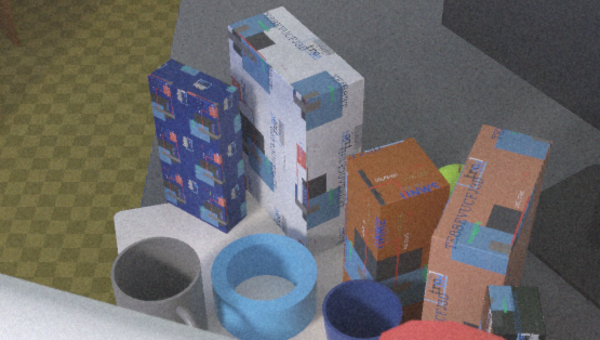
- From the viewpoint of this shot, is the point at [343, 276] under 40 cm away? (yes/no)
= No.
- Based on this photo, what's the distance between the mug at [161, 279] and the point at [251, 252]? Answer in cm. Leave out the unit.
= 9.6
- What's the spatial distance between the box at [296, 125] and the point at [518, 196]? Answer in cm. Leave out the unit.
= 22.8
- Could you check which is nearer to the camera, the point at [77, 286] or the box at [296, 125]?
= box at [296, 125]
- Could you figure out which of the point at [79, 265] and the mug at [161, 279] is farther away?
= point at [79, 265]
- Roughly how far is the point at [79, 265] from the point at [77, 286] in the actual scene? Answer in cm. Leave out the unit.
= 5.5
